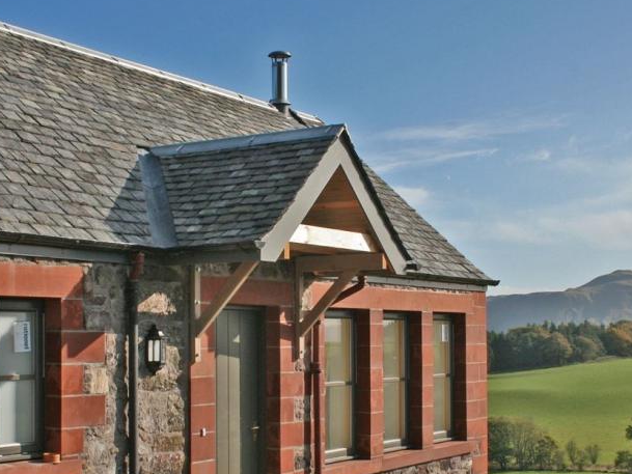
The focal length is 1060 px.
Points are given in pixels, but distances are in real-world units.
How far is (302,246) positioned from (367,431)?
10.5 feet

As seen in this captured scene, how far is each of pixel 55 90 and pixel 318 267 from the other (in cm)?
342

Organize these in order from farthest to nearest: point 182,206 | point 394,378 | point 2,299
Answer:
1. point 394,378
2. point 182,206
3. point 2,299

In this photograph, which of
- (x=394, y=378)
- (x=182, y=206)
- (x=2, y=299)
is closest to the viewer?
(x=2, y=299)

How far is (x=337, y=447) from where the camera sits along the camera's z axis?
12.4 metres

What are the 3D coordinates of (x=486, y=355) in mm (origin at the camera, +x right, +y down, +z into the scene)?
(2481, 1725, 15366)

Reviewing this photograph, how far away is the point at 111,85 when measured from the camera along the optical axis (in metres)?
12.6

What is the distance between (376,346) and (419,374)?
1.16 m

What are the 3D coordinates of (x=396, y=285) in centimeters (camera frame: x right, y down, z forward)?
(100, 61, 1309)

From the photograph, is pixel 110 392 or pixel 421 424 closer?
pixel 110 392

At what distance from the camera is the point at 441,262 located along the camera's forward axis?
14170 millimetres

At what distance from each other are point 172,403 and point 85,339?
121cm

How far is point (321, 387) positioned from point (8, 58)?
16.1 feet

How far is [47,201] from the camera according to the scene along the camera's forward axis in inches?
356

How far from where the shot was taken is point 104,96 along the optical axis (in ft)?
39.5

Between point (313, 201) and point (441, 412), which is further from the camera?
point (441, 412)

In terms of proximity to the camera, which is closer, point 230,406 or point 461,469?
point 230,406

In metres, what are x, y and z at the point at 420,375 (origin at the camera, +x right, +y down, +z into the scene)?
(1.35, 1.80, 13.60)

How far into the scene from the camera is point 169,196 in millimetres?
10312

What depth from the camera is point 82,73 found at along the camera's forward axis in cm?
1247

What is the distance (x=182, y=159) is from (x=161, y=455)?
3.12 m

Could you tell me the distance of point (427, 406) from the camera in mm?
13692

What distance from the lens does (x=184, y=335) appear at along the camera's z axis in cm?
976
